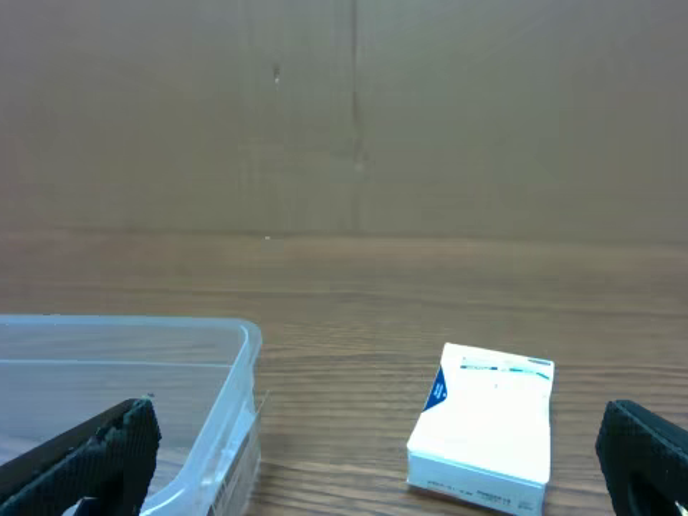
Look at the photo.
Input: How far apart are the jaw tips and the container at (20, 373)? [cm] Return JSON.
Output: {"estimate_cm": 34.2}
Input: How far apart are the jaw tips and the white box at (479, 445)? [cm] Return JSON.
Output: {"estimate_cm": 20.5}
